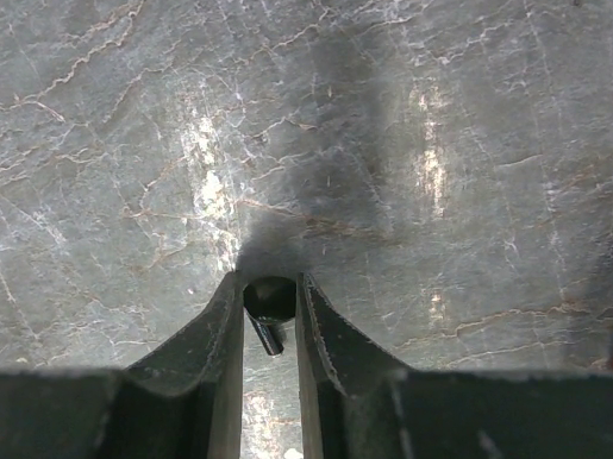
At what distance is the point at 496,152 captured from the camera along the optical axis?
5.22 inches

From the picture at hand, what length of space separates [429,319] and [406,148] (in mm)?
57

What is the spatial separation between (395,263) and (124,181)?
0.294 feet

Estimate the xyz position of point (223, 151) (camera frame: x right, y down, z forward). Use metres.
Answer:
(-0.025, -0.023, 0.139)

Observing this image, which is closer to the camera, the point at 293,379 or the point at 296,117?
the point at 296,117

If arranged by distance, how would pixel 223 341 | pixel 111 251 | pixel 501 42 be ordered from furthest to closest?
pixel 111 251
pixel 501 42
pixel 223 341

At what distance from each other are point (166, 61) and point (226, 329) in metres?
0.080

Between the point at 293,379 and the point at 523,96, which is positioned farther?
the point at 293,379

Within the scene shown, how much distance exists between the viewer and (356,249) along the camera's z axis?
0.482 ft

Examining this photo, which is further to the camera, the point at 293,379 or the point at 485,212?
the point at 293,379

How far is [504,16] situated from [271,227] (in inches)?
3.38

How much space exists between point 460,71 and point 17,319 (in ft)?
0.570

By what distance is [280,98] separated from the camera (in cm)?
13.1

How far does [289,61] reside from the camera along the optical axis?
0.419ft

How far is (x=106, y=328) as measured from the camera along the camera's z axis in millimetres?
167

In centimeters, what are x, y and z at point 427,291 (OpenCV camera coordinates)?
(3.8, 2.0, 15.0)

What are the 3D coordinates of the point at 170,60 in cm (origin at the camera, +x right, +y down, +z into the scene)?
(-3.9, -4.9, 13.0)

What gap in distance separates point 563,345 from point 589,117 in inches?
2.84

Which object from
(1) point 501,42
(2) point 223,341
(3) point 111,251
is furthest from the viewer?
(3) point 111,251

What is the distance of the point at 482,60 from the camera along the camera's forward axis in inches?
4.88

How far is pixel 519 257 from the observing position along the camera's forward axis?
0.143m

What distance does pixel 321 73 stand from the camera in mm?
128

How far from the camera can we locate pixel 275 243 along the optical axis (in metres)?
0.148
